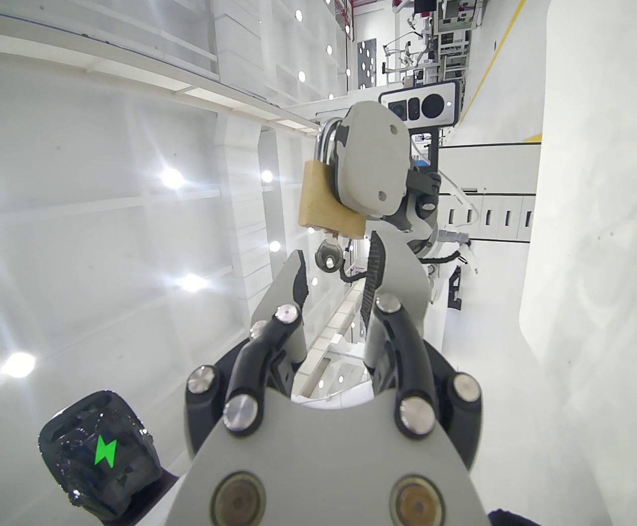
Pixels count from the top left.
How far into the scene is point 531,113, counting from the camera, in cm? 205.4 cm
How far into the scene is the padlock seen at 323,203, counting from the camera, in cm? 12.3 cm
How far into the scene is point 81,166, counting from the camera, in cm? 271.9 cm
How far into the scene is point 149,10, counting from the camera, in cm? 286.2 cm
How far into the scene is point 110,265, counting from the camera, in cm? 319.5 cm
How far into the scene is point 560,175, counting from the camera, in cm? 36.5 cm
